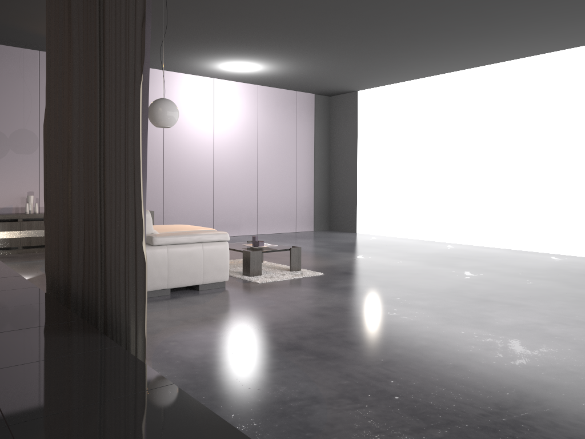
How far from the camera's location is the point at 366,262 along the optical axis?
653 centimetres

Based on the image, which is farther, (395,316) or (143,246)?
(395,316)

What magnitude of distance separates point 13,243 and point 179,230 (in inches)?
99.7

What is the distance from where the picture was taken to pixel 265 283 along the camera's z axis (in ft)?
16.7

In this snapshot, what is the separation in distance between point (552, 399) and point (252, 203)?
26.4 feet

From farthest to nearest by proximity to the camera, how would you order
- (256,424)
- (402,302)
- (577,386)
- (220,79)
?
(220,79) → (402,302) → (577,386) → (256,424)

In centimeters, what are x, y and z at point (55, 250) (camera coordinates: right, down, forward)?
(-169, 40, 360)

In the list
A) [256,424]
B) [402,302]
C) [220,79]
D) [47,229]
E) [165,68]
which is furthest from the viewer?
[220,79]

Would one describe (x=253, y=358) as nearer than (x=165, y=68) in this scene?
Yes

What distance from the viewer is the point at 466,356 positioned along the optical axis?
2913mm

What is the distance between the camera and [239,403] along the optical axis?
2266 millimetres

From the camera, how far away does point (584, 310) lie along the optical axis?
403cm

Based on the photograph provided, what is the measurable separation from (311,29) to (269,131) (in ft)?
13.0

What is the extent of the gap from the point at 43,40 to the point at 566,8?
6.72 m

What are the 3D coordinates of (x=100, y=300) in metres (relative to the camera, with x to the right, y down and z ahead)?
(-1.07, 0.59, 2.82)

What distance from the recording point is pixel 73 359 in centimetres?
196

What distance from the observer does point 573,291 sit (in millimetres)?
4797

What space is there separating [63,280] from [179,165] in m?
5.83

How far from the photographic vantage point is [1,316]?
2.57 meters

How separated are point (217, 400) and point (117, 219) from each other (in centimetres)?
101

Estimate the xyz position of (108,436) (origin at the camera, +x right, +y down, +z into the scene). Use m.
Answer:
(-0.49, 0.65, 1.36)

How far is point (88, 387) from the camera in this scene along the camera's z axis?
1687 millimetres

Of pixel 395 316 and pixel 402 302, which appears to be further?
pixel 402 302
